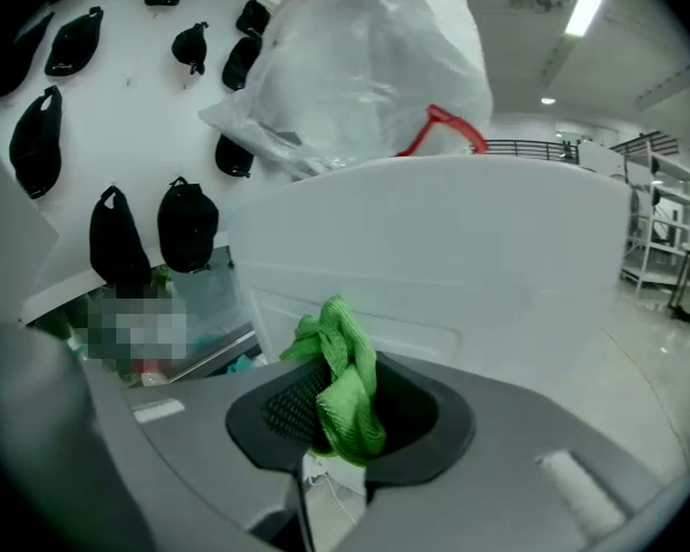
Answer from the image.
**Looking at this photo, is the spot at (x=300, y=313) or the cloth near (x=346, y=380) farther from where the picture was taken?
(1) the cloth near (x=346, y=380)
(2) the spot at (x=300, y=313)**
(2)

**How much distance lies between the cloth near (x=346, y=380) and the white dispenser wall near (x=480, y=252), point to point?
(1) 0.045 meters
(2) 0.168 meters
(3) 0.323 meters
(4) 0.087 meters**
(4)

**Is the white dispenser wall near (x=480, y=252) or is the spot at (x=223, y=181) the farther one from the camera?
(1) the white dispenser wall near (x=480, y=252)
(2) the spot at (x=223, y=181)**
(2)

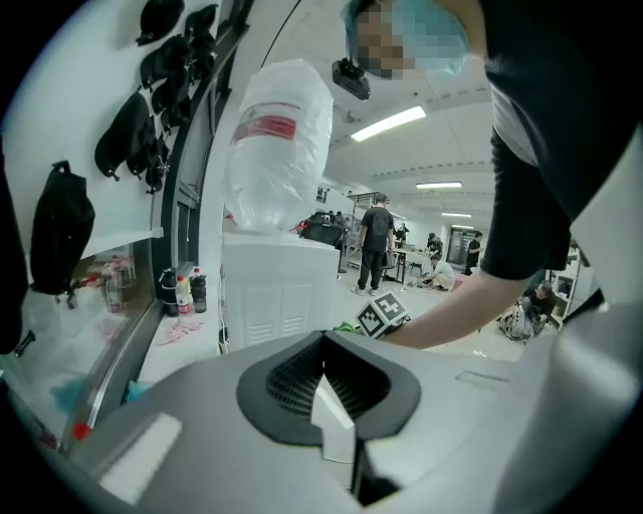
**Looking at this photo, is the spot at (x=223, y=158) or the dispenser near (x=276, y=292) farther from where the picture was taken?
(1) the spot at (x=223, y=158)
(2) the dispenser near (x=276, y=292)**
(1)

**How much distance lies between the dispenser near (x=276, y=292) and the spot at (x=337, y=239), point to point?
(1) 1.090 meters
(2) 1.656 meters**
(2)

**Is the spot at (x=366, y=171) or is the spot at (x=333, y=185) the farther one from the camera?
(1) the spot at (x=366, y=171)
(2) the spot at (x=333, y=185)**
(2)

